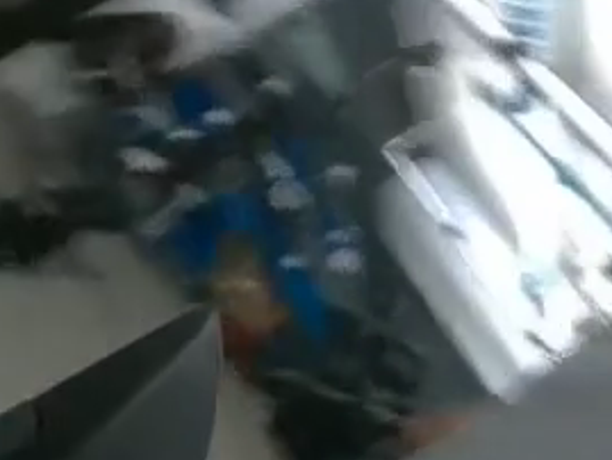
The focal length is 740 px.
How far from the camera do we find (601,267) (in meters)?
4.687

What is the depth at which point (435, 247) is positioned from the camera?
5119 millimetres

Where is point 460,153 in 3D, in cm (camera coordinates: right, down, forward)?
(108.7, -53.3, 508.0)

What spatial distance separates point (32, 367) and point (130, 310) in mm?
1363

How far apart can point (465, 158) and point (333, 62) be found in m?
1.126

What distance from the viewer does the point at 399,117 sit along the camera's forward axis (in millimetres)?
5061

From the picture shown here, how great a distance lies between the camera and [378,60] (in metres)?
5.023

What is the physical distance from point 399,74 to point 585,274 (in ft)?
6.100

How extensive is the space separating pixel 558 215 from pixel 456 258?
756mm

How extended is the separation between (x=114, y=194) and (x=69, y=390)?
83.0cm

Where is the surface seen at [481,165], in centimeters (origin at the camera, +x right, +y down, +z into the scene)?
(122.6, -45.2, 505.6)

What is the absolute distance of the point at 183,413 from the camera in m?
0.090

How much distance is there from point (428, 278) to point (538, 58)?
1732mm

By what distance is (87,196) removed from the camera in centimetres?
88.6

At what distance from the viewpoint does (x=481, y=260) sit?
506.3 cm

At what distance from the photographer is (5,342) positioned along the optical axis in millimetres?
2913

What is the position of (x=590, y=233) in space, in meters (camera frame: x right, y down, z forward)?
(1.869, 0.023, 4.703)

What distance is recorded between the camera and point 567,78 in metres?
4.054
